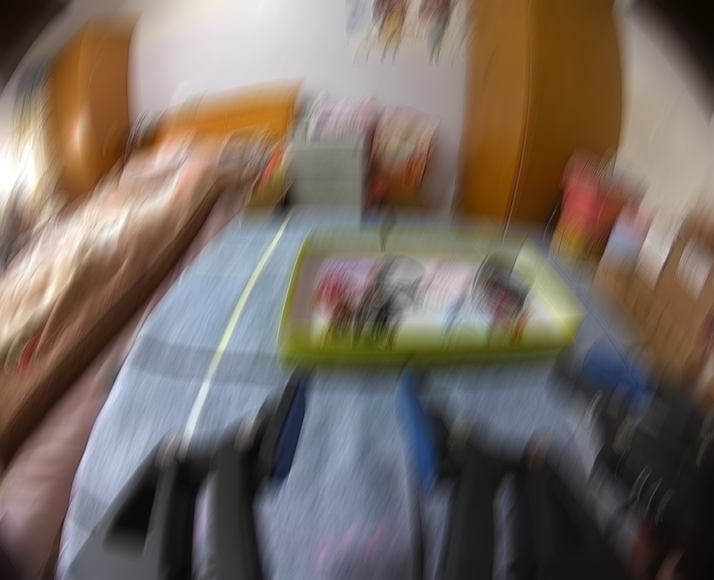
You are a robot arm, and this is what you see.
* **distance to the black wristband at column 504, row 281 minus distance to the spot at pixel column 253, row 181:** -27.9 inches
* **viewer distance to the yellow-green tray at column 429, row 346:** 7.8 inches
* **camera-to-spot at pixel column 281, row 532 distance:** 4.5 inches
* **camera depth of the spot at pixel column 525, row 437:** 6.2 inches
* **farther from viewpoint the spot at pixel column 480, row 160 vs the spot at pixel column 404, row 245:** the spot at pixel column 480, row 160
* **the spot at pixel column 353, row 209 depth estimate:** 53.9 inches
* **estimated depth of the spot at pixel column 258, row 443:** 2.8 inches
